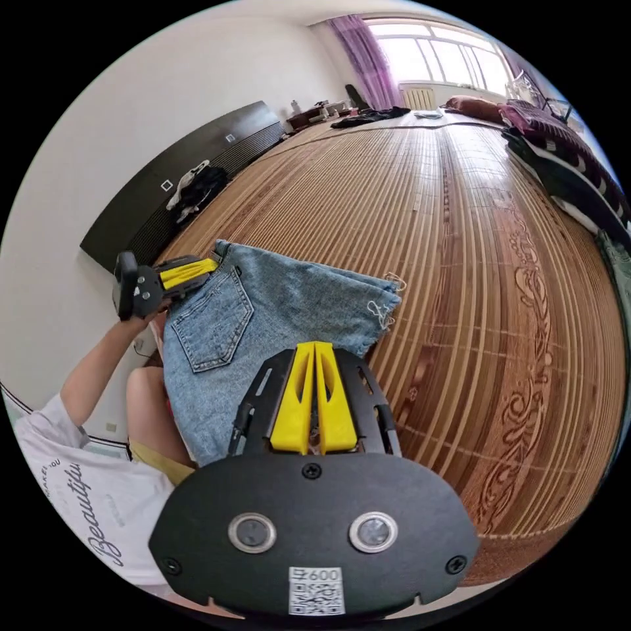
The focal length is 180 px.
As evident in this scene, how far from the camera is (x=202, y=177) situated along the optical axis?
0.946 m

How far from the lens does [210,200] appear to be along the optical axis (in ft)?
3.548
